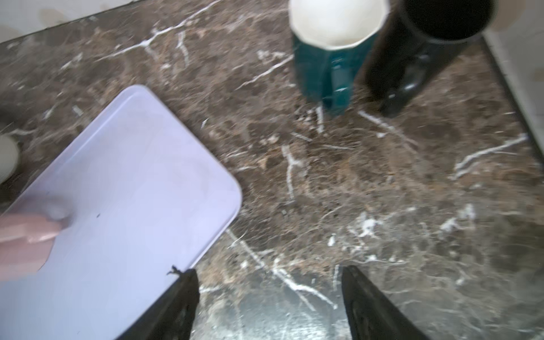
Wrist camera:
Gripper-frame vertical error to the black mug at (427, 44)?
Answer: It's 10.4 centimetres up.
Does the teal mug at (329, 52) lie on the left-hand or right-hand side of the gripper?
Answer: Going by the photo, right.
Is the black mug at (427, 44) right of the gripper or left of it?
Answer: Pretty sure it's right.
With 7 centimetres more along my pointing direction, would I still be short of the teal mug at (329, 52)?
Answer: Yes
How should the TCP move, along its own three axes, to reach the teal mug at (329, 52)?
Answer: Shift 5.2 centimetres right, 9.7 centimetres up and 12.6 centimetres forward.
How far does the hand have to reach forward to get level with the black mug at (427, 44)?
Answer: It's 13.7 centimetres.
